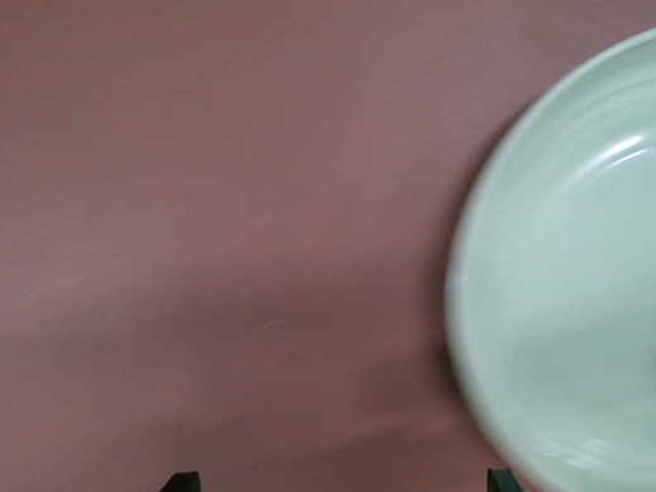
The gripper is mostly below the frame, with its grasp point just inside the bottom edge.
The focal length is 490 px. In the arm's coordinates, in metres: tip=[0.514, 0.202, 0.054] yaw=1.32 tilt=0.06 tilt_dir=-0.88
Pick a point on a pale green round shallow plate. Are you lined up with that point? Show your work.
Pale green round shallow plate: pixel (616, 232)
Going straight down, the gripper lands at: (355, 412)
Error right in the picture: about 0.111 m
Error up in the picture: about 0.080 m
Picture right, in the arm's axes = (cos(yaw), sin(yaw)) = (cos(1.32), sin(1.32)) = (0.248, 0.969)
Picture up, in the arm's axes = (-sin(yaw), cos(yaw)) = (-0.969, 0.248)
Move = error right * picture right + error up * picture up = 0.111 * (0.248, 0.969) + 0.080 * (-0.969, 0.248) = (-0.050, 0.127) m
Goal = tip + move = (0.514, 0.202) + (-0.050, 0.127) = (0.464, 0.329) m
Distance to move = sqrt((-0.050)^2 + 0.127^2) = 0.136 m
Lined up (within 0.02 m)? 0.136 >= 0.02, so no
